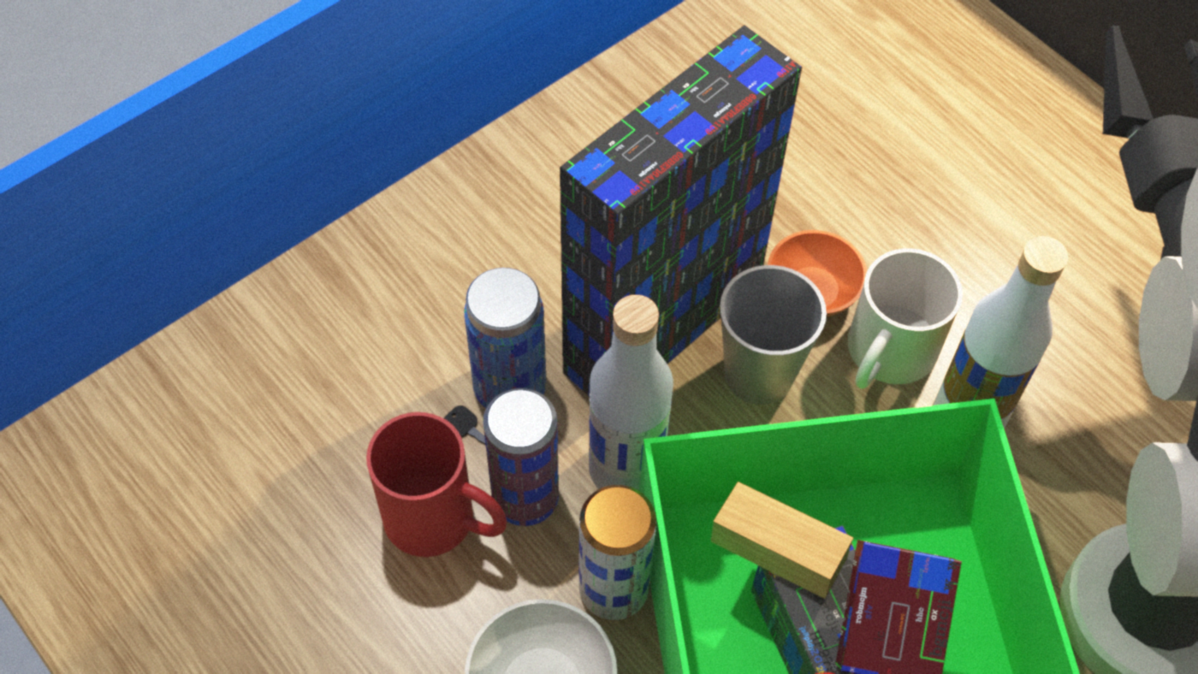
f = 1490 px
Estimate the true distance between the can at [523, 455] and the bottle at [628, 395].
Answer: roughly 86 millimeters
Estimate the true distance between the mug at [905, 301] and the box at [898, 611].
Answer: roughly 341 millimeters
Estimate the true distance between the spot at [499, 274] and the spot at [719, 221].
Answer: roughly 170 millimeters
